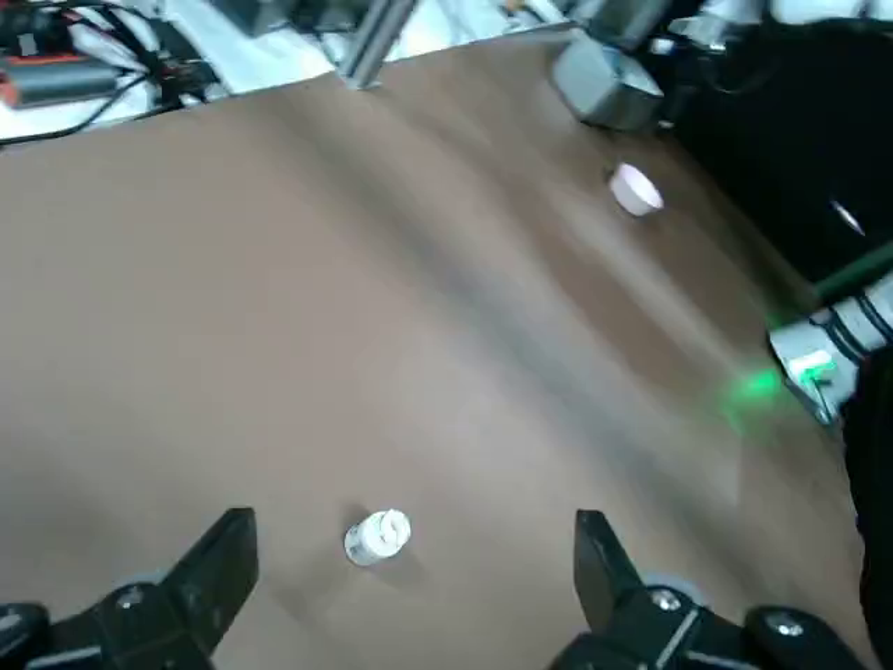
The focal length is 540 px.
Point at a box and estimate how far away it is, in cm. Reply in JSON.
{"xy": [604, 87], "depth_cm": 117.8}
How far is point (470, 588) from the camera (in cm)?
48.7
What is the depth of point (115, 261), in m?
0.44
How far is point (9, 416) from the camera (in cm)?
35.1
